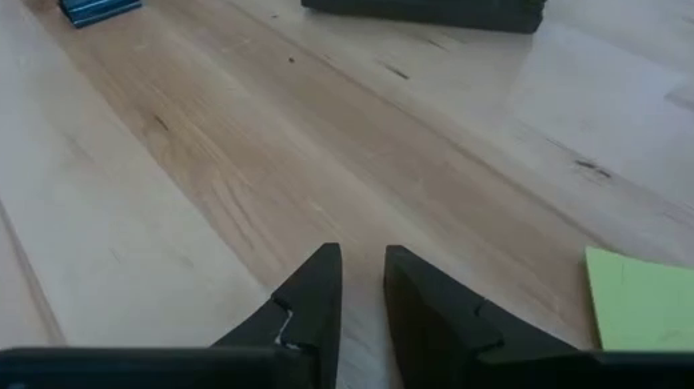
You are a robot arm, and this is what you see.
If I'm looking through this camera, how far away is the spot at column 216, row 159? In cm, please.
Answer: 13.9 cm
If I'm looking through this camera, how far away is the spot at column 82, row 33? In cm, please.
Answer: 18.6 cm
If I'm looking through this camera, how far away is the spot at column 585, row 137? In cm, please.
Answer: 15.0 cm
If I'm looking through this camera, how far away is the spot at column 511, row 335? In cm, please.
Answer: 6.5 cm
